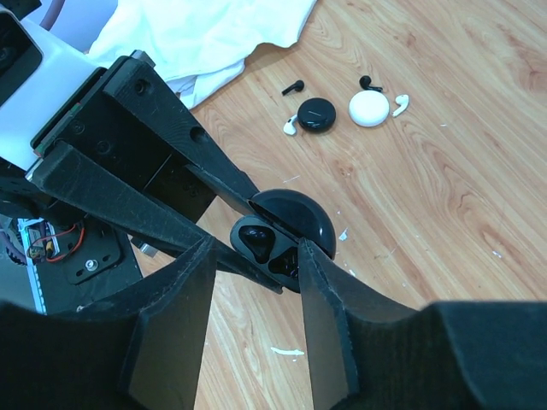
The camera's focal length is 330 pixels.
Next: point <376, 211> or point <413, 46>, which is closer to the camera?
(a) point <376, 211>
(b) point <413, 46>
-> a
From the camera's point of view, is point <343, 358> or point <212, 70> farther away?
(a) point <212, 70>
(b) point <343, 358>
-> a
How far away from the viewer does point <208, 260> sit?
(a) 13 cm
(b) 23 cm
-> a
